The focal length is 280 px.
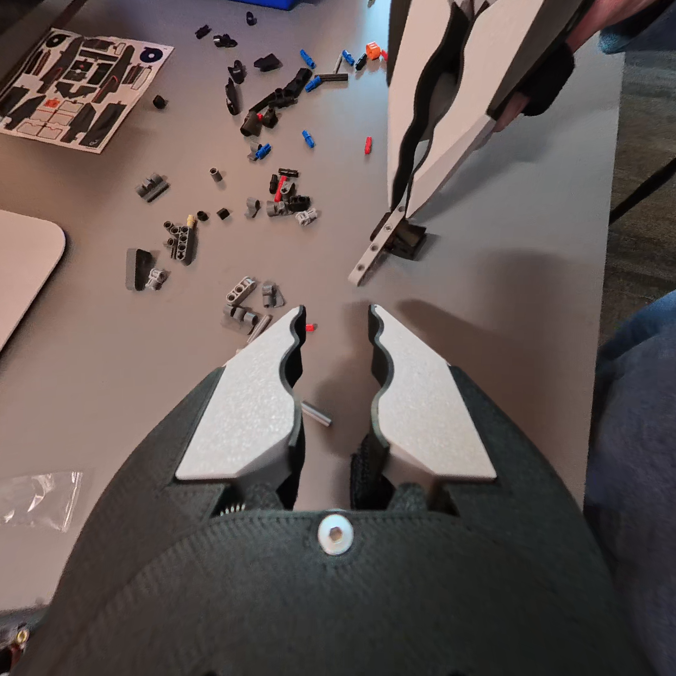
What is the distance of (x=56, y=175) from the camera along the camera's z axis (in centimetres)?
25.8

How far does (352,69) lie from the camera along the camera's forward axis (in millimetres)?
269

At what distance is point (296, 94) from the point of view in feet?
0.86

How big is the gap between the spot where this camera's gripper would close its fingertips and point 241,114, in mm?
240

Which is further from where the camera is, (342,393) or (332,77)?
(332,77)

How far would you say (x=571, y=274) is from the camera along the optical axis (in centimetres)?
19.3

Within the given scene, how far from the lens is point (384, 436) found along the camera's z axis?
0.07 m

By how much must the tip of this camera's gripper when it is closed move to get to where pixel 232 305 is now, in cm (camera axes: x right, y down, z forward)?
(-7.5, -0.8, 5.0)

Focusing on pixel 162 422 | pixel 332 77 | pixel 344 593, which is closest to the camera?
pixel 344 593

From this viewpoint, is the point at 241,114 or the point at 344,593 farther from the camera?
the point at 241,114

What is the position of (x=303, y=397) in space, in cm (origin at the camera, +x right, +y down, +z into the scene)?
(-2.2, 3.8, 18.3)

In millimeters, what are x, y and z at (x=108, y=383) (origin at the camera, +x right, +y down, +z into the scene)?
(-158, 32, 196)

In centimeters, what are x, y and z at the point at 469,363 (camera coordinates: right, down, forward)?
(8.4, 1.6, 18.1)

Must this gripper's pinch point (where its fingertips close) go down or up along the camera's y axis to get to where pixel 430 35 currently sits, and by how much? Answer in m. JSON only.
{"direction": "up", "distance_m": 0.135}

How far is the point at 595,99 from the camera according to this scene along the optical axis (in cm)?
23.5

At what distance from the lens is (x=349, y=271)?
207 mm

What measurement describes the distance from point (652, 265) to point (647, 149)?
65.6cm

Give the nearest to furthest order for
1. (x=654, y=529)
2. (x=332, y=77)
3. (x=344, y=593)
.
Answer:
1. (x=344, y=593)
2. (x=654, y=529)
3. (x=332, y=77)

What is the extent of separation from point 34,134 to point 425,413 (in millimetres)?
435

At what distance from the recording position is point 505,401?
0.17m

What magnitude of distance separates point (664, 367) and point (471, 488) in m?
0.16

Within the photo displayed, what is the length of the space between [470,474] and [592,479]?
15.9cm

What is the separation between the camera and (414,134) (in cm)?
16.6

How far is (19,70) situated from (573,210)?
564 millimetres

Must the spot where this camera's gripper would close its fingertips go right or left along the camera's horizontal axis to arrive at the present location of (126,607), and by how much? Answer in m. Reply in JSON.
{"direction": "left", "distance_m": 0.031}

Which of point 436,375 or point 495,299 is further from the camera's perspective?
point 495,299

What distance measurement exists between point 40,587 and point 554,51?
0.39m
